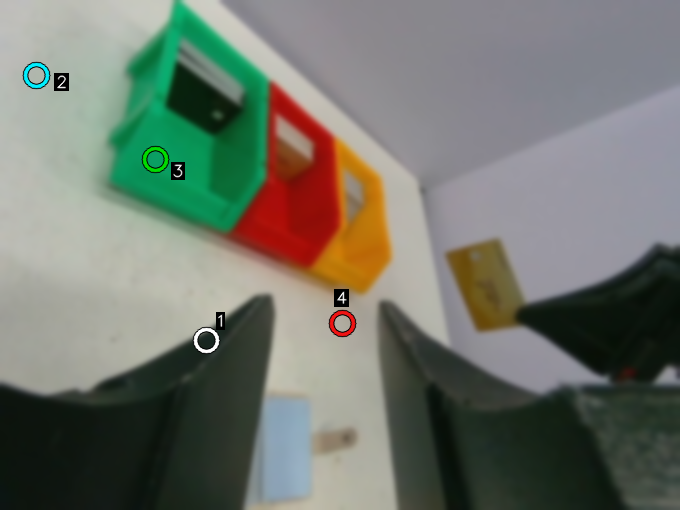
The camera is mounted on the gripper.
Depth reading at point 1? around 10.1 cm
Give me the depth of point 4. around 57.2 cm
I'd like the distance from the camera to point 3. around 40.0 cm
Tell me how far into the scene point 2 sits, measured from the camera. around 33.2 cm
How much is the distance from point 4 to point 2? around 41.8 cm
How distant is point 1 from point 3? around 35.2 cm
